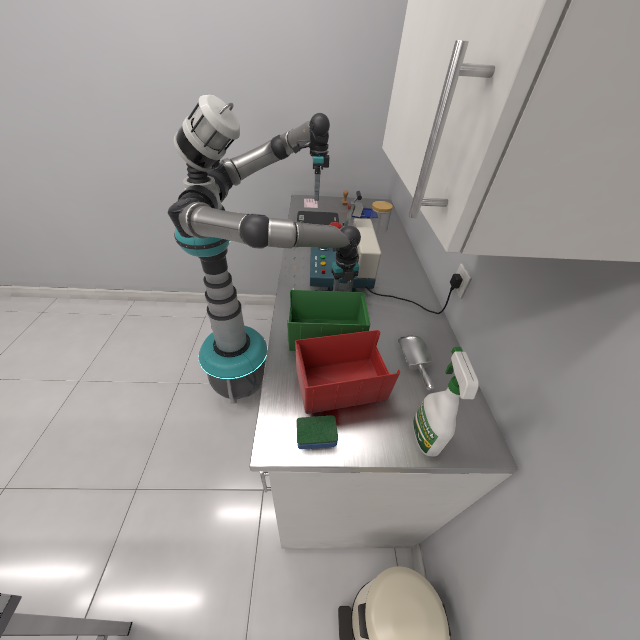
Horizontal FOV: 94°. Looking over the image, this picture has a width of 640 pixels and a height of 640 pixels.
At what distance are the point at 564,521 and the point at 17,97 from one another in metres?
2.67

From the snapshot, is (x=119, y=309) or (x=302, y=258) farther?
(x=119, y=309)

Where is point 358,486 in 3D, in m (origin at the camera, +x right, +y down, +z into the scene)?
(0.098, 0.423, 0.755)

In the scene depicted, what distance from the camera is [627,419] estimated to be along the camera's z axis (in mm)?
463

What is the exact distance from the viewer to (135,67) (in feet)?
4.67

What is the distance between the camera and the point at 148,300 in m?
2.39

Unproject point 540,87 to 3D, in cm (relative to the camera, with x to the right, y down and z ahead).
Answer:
(19.4, -20.4, 26.1)

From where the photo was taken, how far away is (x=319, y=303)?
0.96 meters

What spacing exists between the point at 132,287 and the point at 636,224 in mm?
2698

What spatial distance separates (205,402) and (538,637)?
5.342 feet

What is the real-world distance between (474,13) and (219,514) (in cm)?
172.8

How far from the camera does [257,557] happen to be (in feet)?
4.13

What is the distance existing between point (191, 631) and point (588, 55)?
5.747ft

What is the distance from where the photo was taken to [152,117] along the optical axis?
1.56m

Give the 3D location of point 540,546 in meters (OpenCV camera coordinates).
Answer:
(0.462, 0.475, 0.622)

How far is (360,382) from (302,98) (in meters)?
1.52

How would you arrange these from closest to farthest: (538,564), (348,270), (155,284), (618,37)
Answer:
(618,37), (538,564), (348,270), (155,284)

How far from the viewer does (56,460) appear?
4.897ft

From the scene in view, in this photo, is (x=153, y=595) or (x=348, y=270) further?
(x=153, y=595)

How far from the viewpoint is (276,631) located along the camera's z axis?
1.10m

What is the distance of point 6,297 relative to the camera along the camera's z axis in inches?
92.11

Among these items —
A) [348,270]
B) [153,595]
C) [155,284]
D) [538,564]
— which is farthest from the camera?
[155,284]
